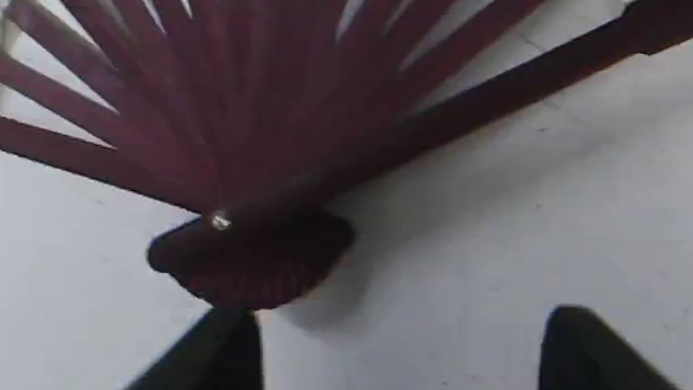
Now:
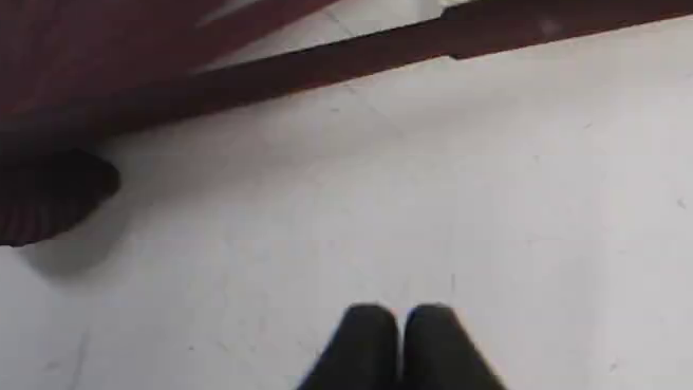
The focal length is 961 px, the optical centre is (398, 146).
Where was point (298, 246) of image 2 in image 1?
[530, 271]
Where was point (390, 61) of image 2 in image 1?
[581, 69]
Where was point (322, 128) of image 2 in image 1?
[532, 149]
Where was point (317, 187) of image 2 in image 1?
[538, 209]
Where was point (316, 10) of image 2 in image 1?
[503, 33]
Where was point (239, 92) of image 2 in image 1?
[438, 129]
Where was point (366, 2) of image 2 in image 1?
[551, 14]
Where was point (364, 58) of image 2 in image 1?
[554, 71]
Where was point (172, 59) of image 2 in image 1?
[376, 110]
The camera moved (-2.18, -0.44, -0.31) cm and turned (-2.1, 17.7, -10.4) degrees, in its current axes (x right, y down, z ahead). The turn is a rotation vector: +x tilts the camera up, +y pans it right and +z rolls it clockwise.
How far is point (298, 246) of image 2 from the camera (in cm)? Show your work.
Same point in image 1: (530, 271)
Lens distortion: small
With the camera's turn undone = (530, 271) rotated by (2.1, -17.7, 10.4) degrees = (210, 231)
Disparity in x = 210 - 298 = -88 px
Pixels from centre = 210 - 398 = -188 px
Depth = (focal length · move right - pixels from centre · move ahead) / disparity = (961 · (-2.18) - (-188) · (-0.31)) / (-88) = (-2094.98 - 58.28) / (-88) = -2153.26 / (-88) = 24.5 cm
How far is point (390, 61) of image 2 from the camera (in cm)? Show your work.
Same point in image 1: (581, 69)
Lens distortion: small
With the camera's turn undone = (581, 69) rotated by (2.1, -17.7, 10.4) degrees = (297, 42)
Disparity in x = 297 - 390 = -93 px
Pixels from centre = 297 - 398 = -101 px
Depth = (focal length · move right - pixels from centre · move ahead) / disparity = (961 · (-2.18) - (-101) · (-0.31)) / (-93) = (-2094.98 - 31.31) / (-93) = -2126.29 / (-93) = 22.9 cm
